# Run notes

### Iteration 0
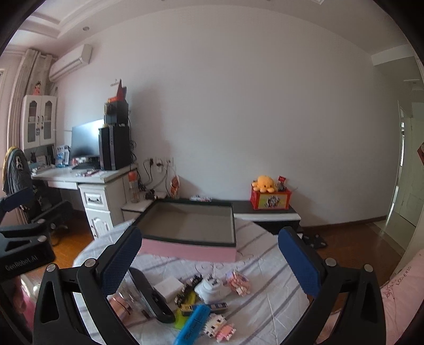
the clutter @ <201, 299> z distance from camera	0.24 m.
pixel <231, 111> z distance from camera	1.33 m.

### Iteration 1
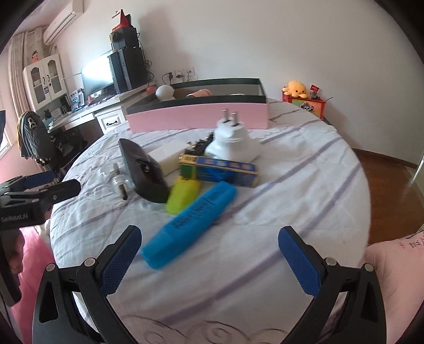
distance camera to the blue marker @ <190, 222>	0.12 m.

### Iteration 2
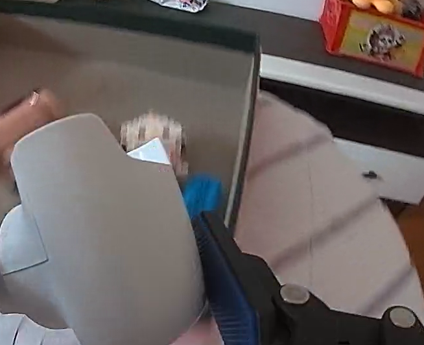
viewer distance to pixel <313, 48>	1.06 m.

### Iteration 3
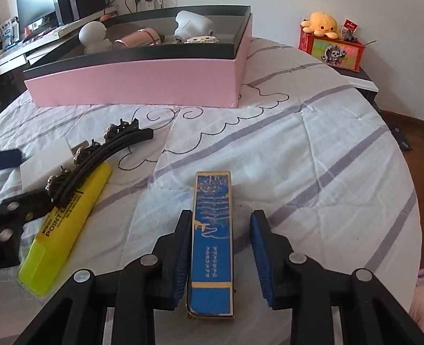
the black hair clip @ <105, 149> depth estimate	0.14 m.

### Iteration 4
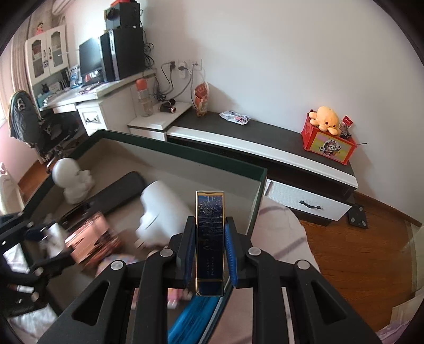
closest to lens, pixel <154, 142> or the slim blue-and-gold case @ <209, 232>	The slim blue-and-gold case @ <209, 232>.

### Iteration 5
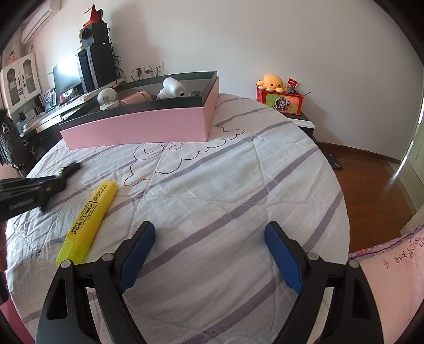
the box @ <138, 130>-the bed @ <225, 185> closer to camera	The bed.
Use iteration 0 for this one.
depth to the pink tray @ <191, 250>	0.35 m.
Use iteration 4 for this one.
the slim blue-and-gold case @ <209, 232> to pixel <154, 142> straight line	0.15 m.
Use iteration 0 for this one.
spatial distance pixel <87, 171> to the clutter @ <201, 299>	1.39 m.
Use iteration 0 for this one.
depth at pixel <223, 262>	0.35 m.
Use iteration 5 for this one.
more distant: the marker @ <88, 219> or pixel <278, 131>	Pixel <278, 131>.
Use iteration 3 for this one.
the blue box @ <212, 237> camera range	0.10 m.
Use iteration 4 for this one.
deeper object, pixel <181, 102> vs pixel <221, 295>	Pixel <181, 102>.
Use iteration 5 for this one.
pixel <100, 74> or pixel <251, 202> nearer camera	Pixel <251, 202>.
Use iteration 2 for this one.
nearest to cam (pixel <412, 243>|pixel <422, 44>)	Pixel <422, 44>.
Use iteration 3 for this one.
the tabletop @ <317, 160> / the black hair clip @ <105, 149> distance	0.15 m.
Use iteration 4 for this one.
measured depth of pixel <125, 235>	0.16 m.
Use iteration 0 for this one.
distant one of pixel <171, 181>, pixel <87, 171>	Pixel <171, 181>.
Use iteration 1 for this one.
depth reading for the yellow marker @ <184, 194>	0.15 m.
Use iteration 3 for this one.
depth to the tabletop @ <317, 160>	0.14 m.
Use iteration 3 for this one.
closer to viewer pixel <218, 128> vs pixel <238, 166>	Pixel <238, 166>.
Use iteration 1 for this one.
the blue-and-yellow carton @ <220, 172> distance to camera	0.16 m.
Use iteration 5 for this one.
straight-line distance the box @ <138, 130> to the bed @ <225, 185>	0.14 m.
